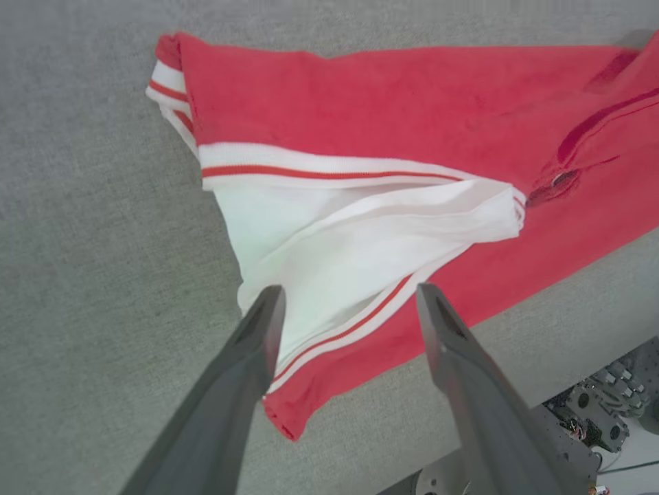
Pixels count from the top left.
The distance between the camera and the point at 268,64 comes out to 174 mm.
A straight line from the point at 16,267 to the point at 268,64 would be 164 mm long.
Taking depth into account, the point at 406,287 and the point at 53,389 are 198 mm apart.
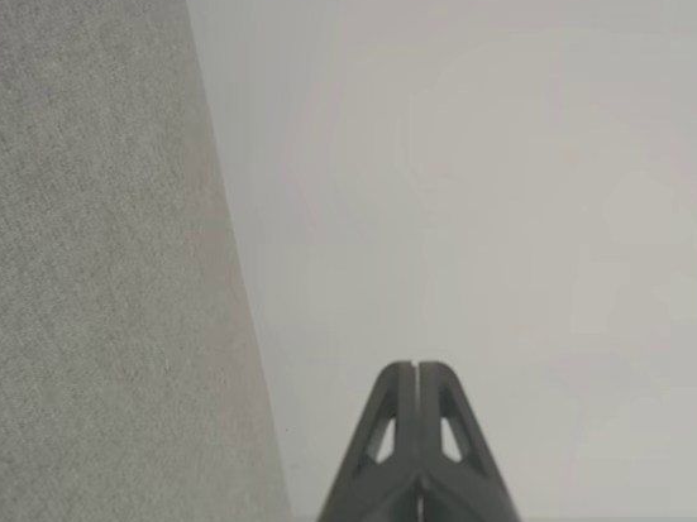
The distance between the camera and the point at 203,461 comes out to 339 mm.
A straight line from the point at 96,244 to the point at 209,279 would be 111 mm long.
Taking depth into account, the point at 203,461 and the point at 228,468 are 43 mm apart.
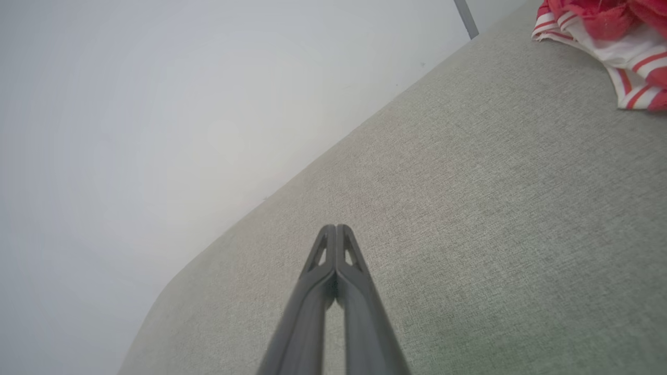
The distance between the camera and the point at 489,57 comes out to 289 mm.
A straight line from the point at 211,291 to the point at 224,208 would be 356 mm long.
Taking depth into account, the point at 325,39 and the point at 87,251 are 916 mm apart.
